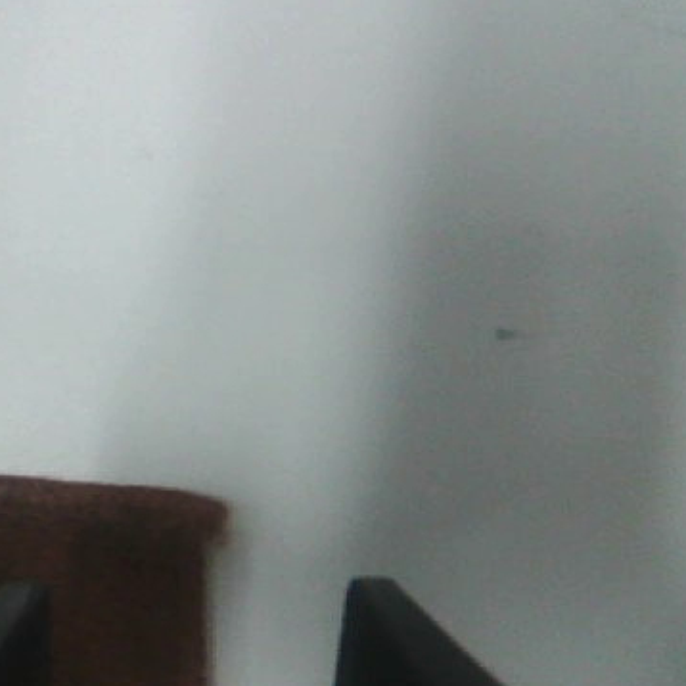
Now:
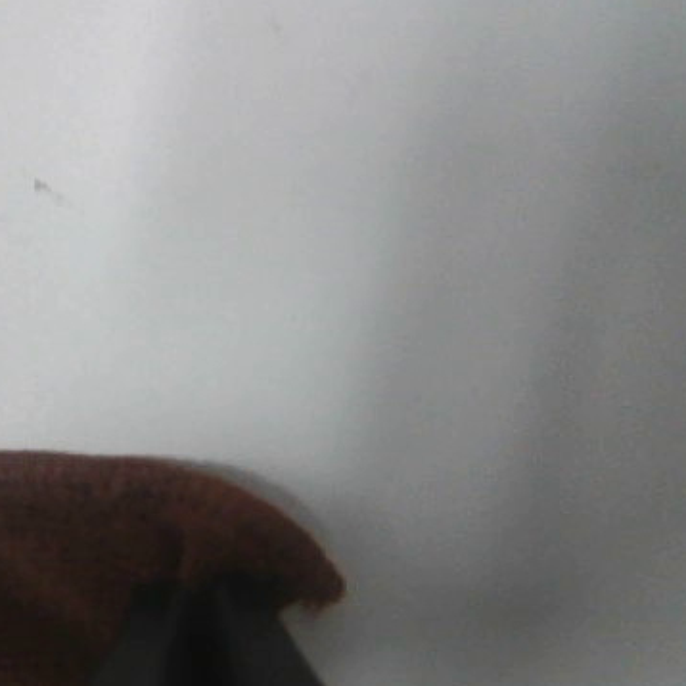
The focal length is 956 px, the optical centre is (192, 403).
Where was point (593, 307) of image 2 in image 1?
[417, 374]
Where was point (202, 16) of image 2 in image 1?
[89, 149]
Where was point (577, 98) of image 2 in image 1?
[395, 207]
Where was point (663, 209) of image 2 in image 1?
[470, 293]
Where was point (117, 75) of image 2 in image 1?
[22, 198]
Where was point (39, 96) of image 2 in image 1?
out of view
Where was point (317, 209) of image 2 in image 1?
[189, 301]
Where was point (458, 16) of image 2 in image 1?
[296, 144]
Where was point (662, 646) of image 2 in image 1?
[492, 654]
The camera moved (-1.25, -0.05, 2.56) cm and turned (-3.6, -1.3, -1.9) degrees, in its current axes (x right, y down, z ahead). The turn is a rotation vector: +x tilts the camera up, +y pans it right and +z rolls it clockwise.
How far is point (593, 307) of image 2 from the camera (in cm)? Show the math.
In image 1: (417, 374)
Lens distortion: small
Corrected for the turn = (417, 374) rotated by (3.6, 1.3, 1.9) degrees = (443, 321)
Parallax in x = 443 − 593 = -150 px
Pixels from centre = 443 − 192 = 251 px
Depth = (focal length × move right − pixels from centre × move ahead) / parallax = (956 × (-1.25) − 251 × 2.56) / (-150) = (-1195 − 642.56) / (-150) = -1837.56 / (-150) = 12.3 cm
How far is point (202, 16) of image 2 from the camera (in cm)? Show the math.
In image 1: (89, 149)
Lens distortion: small
Corrected for the turn = (89, 149) rotated by (3.6, 1.3, 1.9) degrees = (119, 81)
Parallax in x = 119 − 202 = -83 px
Pixels from centre = 119 − 192 = -73 px
Depth = (focal length × move right − pixels from centre × move ahead) / parallax = (956 × (-1.25) − (-73) × 2.56) / (-83) = (-1195 − (-186.88)) / (-83) = -1008.12 / (-83) = 12.1 cm
